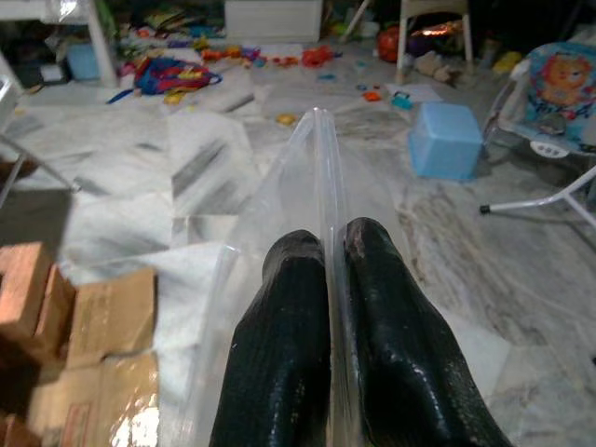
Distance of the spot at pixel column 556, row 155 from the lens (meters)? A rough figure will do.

1.35

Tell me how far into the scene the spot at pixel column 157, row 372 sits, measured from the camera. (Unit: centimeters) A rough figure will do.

86

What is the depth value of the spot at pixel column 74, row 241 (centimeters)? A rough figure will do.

109

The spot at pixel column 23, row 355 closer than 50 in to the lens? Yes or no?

yes

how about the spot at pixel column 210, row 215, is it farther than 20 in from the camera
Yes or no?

yes

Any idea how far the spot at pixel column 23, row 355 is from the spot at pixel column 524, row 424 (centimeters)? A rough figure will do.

111

